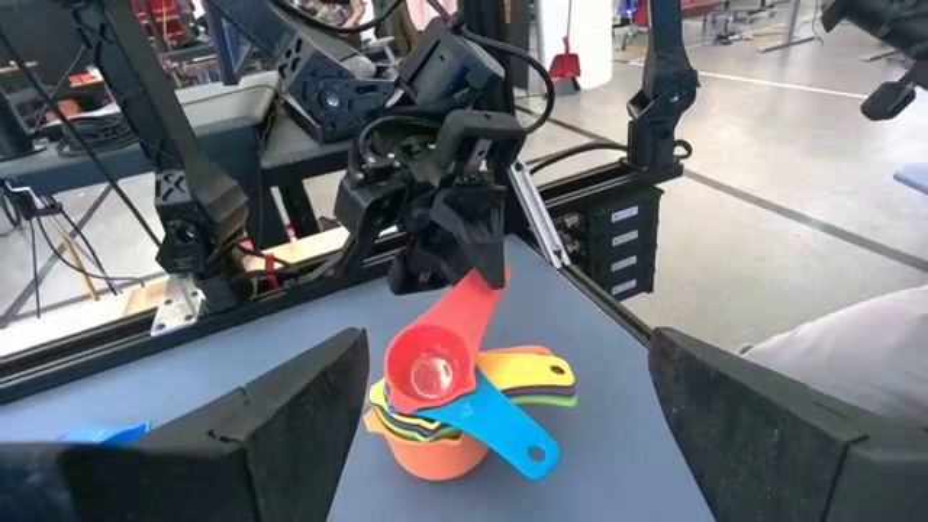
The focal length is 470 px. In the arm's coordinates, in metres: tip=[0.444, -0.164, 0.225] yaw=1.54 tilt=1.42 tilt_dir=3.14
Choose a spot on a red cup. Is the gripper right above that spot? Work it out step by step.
Red cup: at (428, 361)
Spot straight below the gripper: below the picture
Error right in the picture ≈ -0.058 m
Error up in the picture ≈ 0.160 m
Picture right, in the arm's axes = (cos(yaw), sin(yaw)) = (cos(1.54), sin(1.54)) = (0.031, 1.000)
Picture up, in the arm's axes = (-sin(yaw), cos(yaw)) = (-1.000, 0.031)
Move = error right · picture right + error up · picture up = -0.058 · (0.031, 1.000) + 0.160 · (-1.000, 0.031) = (-0.162, -0.053) m
Goal = tip + move = (0.444, -0.164) + (-0.162, -0.053) = (0.282, -0.217) m
Distance to move = √((-0.162)² + (-0.053)²) = 0.170 m
Lined up (within 0.02 m)? 0.170 ≥ 0.02, so no
